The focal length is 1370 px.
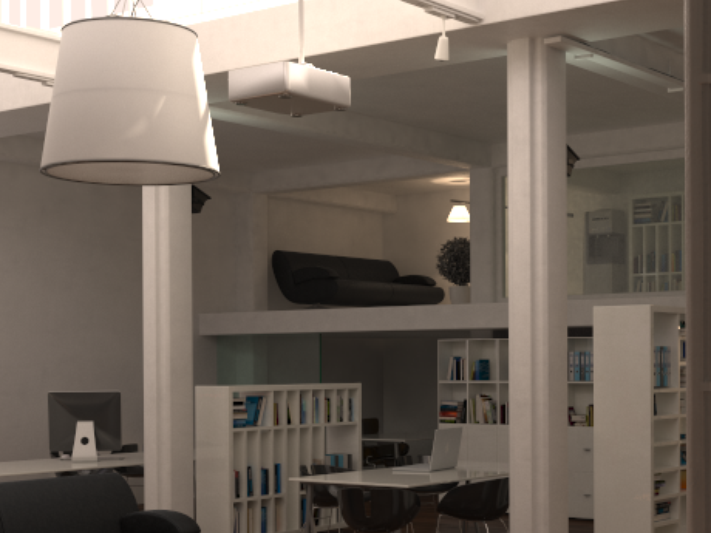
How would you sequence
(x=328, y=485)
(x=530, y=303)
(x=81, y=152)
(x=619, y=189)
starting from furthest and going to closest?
1. (x=619, y=189)
2. (x=328, y=485)
3. (x=530, y=303)
4. (x=81, y=152)

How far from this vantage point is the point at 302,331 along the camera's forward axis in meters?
21.0

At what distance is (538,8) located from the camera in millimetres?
11280

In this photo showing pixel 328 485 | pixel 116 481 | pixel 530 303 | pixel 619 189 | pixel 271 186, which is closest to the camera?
pixel 530 303

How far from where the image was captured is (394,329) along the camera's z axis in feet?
65.2

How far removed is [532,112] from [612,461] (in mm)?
3596

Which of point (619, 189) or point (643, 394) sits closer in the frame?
point (643, 394)

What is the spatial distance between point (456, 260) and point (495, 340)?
193 cm

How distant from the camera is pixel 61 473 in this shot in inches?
716

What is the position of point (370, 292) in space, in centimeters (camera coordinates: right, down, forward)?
(25, 45, 2324)

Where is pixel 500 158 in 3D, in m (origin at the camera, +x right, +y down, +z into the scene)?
(2.10, -1.56, 19.94)

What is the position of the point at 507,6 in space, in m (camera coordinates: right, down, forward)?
(1.26, -2.14, 11.47)

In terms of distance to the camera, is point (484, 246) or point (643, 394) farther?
point (484, 246)

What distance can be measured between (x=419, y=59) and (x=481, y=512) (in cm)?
445

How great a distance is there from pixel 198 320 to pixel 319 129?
6.28 meters

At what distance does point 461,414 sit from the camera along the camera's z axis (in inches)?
771

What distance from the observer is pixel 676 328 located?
44.6 ft

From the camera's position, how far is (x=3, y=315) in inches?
768

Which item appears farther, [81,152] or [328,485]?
[328,485]

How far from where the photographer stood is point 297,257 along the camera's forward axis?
77.3 ft

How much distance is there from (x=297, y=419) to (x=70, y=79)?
267 inches

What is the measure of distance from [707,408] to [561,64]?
27.9ft

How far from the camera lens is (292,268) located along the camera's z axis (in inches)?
916
